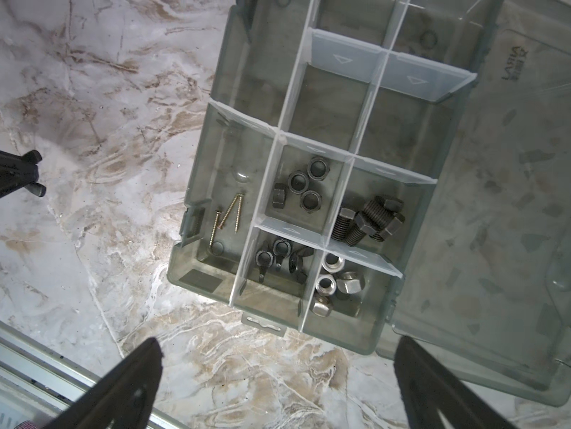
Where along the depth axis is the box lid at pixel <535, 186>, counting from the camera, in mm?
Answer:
It's roughly 233 millimeters from the lens.
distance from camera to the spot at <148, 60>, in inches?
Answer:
It's 9.7 inches away.
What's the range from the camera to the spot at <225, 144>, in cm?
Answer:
24.9 centimeters from the camera.
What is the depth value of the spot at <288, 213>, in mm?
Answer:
The camera is 253 millimeters from the spot at <288, 213>.
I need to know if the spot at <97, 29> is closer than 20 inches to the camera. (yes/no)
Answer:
yes
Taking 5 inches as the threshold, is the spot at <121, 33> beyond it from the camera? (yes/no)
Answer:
yes
